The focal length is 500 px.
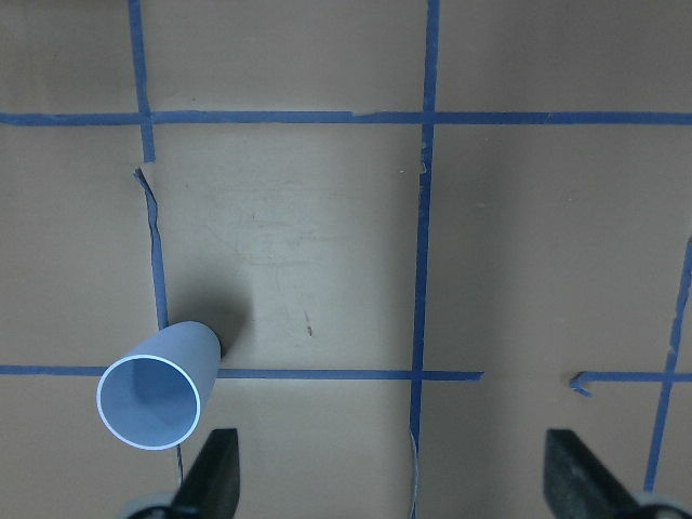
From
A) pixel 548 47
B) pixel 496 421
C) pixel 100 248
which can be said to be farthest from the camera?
pixel 496 421

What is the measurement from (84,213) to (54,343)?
134 millimetres

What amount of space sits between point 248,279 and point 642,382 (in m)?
0.387

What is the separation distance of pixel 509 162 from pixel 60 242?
40.6cm

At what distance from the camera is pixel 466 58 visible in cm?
41.1

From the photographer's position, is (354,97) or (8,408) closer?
(354,97)

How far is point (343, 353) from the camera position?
477 millimetres

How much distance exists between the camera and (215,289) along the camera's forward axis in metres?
0.464

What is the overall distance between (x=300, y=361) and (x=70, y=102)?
30.4 cm

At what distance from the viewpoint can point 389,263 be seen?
0.454 m

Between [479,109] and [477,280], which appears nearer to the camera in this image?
[479,109]

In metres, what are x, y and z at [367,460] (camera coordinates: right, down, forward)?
(0.018, 0.200, 0.505)

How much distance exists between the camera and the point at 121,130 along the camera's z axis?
42.9 centimetres

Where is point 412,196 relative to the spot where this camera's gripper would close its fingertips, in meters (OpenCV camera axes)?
(0.043, -0.115, 0.279)

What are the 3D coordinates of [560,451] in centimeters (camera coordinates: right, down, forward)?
(5.7, 5.1, 13.4)

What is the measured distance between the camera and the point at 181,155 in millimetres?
433

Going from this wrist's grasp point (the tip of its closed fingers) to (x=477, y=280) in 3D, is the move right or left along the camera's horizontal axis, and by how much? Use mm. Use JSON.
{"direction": "right", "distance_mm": 105}

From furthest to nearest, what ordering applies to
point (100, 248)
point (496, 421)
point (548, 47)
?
point (496, 421), point (100, 248), point (548, 47)

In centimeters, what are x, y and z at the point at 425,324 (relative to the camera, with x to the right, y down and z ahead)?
(7.1, 5.9, 46.8)

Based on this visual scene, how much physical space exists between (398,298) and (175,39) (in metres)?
0.291

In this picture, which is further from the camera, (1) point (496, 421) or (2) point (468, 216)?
(1) point (496, 421)

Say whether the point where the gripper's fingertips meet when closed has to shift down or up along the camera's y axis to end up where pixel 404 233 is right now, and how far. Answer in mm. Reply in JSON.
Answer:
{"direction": "up", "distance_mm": 83}

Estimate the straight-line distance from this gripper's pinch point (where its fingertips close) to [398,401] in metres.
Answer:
0.339

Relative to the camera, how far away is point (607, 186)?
1.424 ft

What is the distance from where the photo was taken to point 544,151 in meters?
0.428

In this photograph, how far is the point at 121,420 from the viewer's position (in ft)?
1.294

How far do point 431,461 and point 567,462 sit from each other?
1.322 feet
